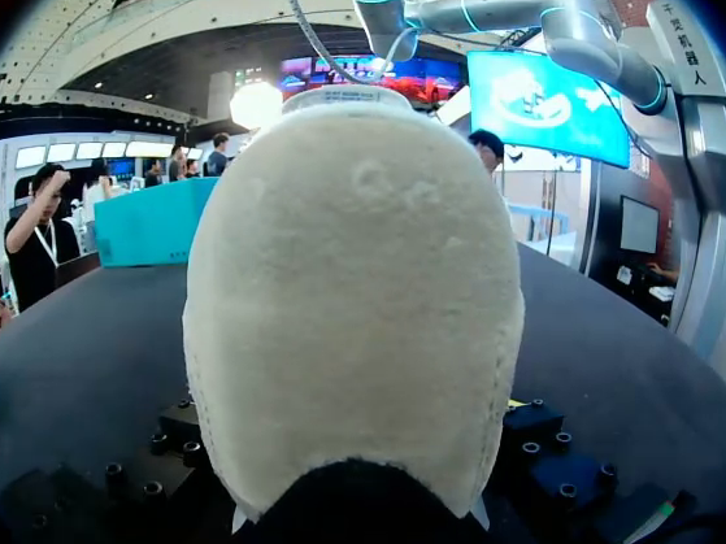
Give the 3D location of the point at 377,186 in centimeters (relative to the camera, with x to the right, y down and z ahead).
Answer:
(0.2, -1.4, 4.4)

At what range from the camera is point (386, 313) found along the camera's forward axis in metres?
0.044

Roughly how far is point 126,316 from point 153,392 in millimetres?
155

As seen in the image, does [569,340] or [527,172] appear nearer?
[569,340]

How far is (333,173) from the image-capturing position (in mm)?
43

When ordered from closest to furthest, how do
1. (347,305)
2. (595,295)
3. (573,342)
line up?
(347,305) → (573,342) → (595,295)

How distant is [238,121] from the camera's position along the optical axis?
4391 mm

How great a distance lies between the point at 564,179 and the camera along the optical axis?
2.290 meters

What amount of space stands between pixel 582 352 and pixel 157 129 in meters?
7.717

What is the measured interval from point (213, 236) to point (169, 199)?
0.432m

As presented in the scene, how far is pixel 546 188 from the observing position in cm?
298.3

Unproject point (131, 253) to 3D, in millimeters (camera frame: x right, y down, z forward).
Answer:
(-431, -41, 378)

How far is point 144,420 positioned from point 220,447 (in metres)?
0.119

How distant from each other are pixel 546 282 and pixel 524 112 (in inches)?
58.28

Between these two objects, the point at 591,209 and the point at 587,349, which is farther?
the point at 591,209

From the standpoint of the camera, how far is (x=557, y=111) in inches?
43.18

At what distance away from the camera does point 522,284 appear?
0.318 meters

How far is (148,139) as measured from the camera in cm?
448.1

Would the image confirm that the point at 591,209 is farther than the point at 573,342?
Yes

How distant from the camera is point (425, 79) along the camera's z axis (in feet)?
15.113

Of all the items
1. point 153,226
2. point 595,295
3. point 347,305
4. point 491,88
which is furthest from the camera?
point 491,88

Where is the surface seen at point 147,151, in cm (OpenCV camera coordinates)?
(-504.3, -292.6, 451.2)
